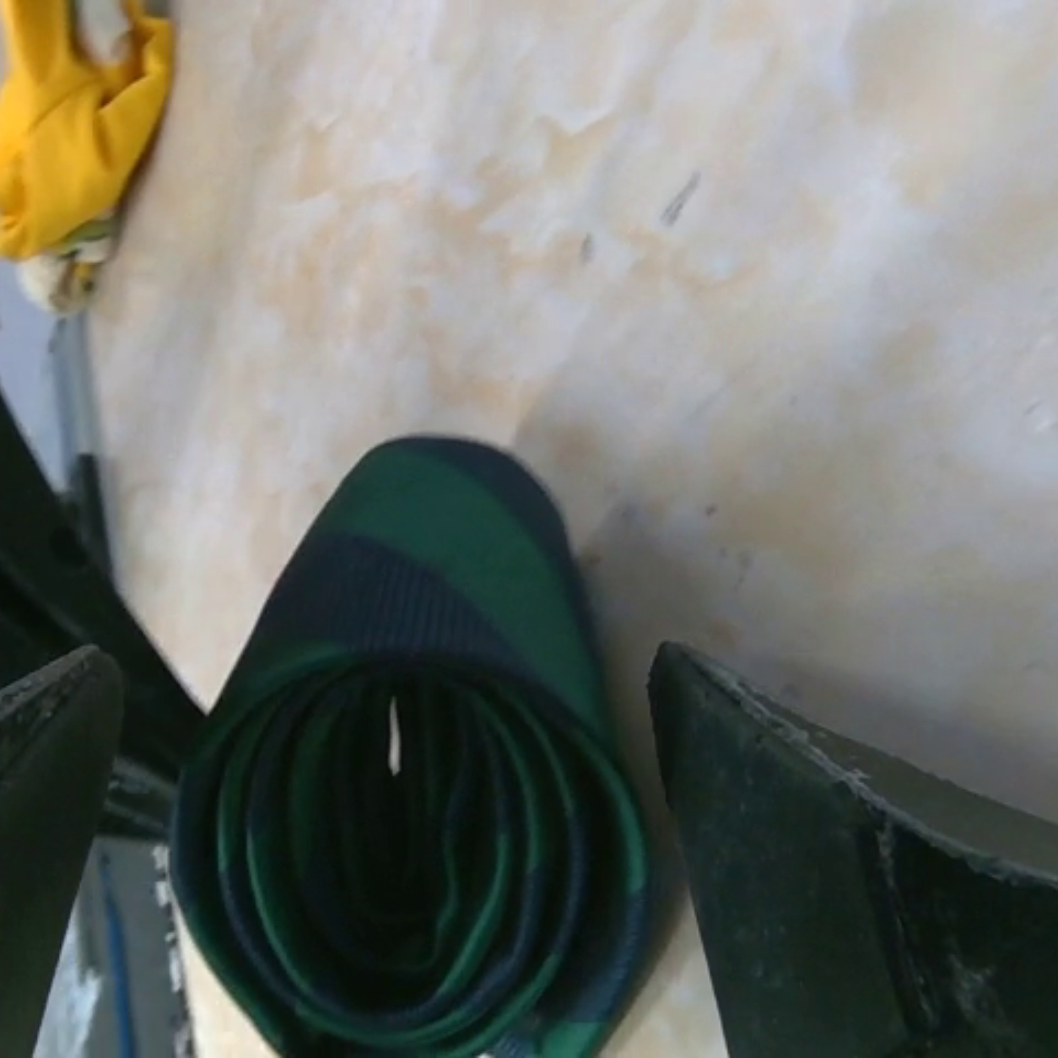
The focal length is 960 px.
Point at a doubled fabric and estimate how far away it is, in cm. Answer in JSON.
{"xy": [413, 858], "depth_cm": 17.5}
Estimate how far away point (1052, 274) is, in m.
0.115
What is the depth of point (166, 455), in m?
0.446
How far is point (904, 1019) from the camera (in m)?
0.076
